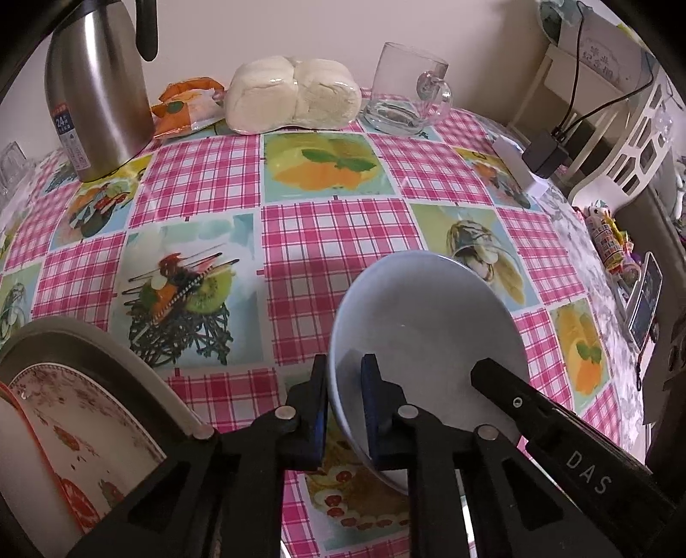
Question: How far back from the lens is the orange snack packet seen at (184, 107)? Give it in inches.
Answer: The camera sees the orange snack packet seen at (184, 107) at a depth of 8 in.

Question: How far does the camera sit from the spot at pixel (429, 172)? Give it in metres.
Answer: From the lens, the spot at pixel (429, 172) is about 0.25 m away.

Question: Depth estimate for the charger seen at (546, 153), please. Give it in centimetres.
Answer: The distance from the camera to the charger seen at (546, 153) is 24 cm.

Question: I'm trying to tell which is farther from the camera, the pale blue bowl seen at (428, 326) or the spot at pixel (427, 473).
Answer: Of the pale blue bowl seen at (428, 326) and the spot at pixel (427, 473), the one with the larger depth is the pale blue bowl seen at (428, 326).

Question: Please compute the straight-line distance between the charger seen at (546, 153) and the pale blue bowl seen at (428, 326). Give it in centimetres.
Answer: The distance of the charger seen at (546, 153) from the pale blue bowl seen at (428, 326) is about 33 cm.

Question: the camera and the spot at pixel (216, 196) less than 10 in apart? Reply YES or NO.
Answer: YES

